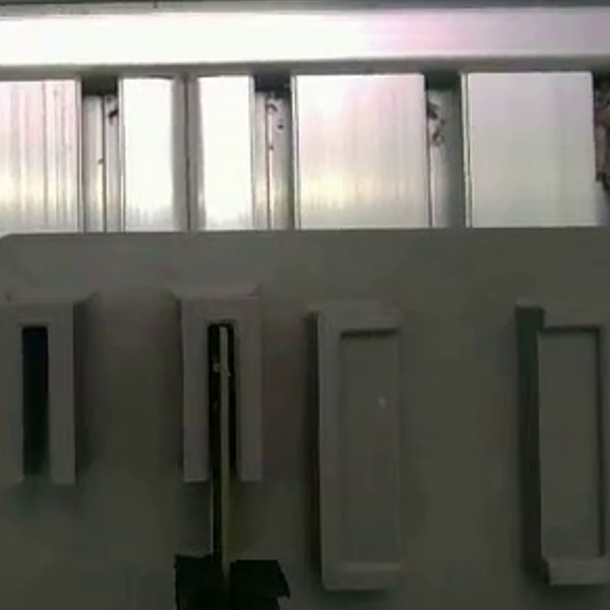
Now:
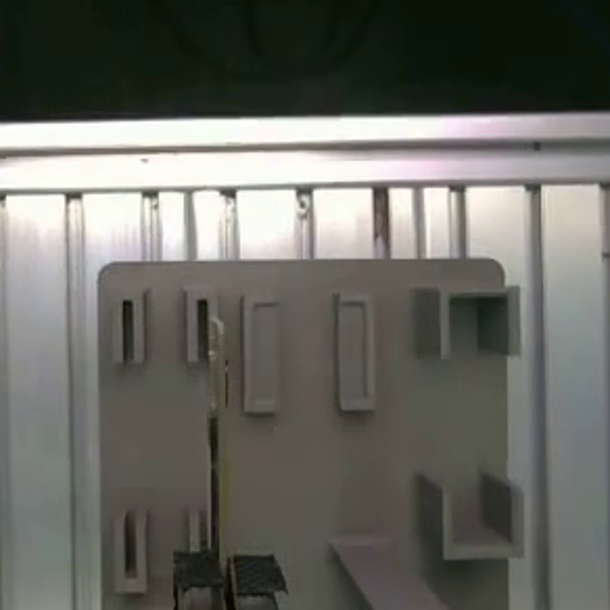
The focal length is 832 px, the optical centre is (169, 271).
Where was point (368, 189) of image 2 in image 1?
[583, 73]
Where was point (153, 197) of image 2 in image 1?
[107, 91]
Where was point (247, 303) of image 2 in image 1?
[324, 329]
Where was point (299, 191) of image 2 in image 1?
[429, 77]
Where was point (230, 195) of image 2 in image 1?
[278, 86]
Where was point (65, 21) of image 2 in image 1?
out of view
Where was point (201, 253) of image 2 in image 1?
[212, 213]
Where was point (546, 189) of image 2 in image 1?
out of view
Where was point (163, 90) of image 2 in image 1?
hidden
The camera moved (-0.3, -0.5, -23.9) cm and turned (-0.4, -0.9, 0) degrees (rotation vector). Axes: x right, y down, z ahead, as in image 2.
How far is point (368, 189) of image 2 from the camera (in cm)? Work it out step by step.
In image 1: (583, 73)
Lens distortion: small
Corrected for the turn = (583, 73) rotated by (0.4, 0.9, 0) degrees = (600, 65)
Shift in x = 600 − 368 = 232 px
Pixels from centre = 600 − 169 = 431 px
Depth = (focal length × move right − pixels from centre × move ahead) / shift = (832 × (-0.3) − 431 × (-23.9)) / 232 = (-249.6 − (-10300.9)) / 232 = 10051.3 / 232 = 43.3 cm
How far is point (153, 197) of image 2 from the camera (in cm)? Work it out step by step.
In image 1: (107, 91)
Lens distortion: small
Corrected for the turn = (107, 91) rotated by (0.4, 0.9, 0) degrees = (120, 85)
Shift in y = 85 − 197 = -112 px
Pixels from centre = 85 − 271 = -186 px
Depth = (focal length × move down − pixels from centre × move ahead) / shift = (832 × (-0.5) − (-186) × (-23.9)) / (-112) = (-416 − 4445.4) / (-112) = -4861.4 / (-112) = 43.4 cm
